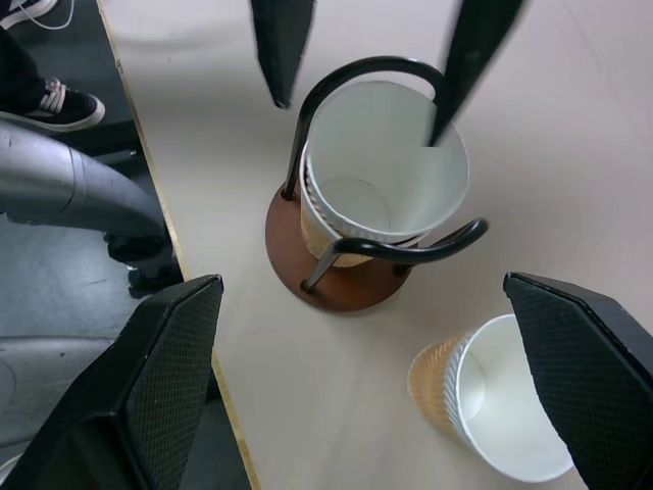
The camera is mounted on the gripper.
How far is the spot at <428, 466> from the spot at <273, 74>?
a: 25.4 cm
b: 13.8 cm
a
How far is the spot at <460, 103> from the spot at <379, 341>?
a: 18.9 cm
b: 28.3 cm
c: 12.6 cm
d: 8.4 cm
a
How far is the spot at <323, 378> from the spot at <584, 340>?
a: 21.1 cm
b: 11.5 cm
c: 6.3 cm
a
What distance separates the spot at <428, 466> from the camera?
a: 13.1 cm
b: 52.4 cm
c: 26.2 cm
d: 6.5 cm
c
